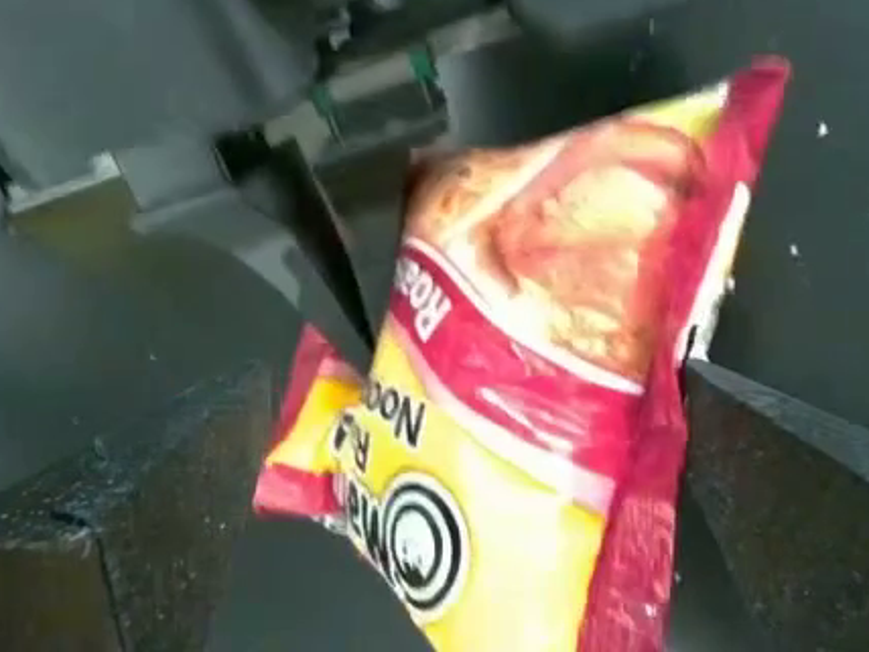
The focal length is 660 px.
I want to touch the packet near (488, 460). How should I move, in my own frame, in m? No need to be exact. -> 0.00 meters to the right / 0.02 meters down / 0.01 meters forward
